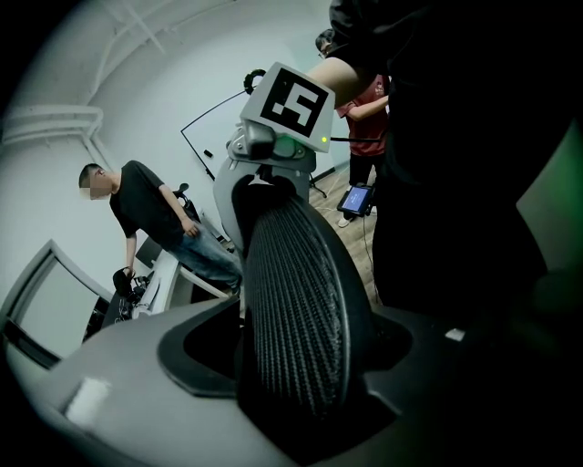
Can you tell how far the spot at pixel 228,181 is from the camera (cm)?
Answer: 13.8 centimetres, roughly.
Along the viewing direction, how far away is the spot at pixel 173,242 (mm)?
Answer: Estimated at 872 millimetres.
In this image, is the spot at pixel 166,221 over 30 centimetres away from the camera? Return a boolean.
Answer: true
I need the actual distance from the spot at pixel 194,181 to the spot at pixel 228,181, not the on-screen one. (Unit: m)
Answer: It's about 2.165 metres.
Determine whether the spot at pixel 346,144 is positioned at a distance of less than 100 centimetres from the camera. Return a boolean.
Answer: false
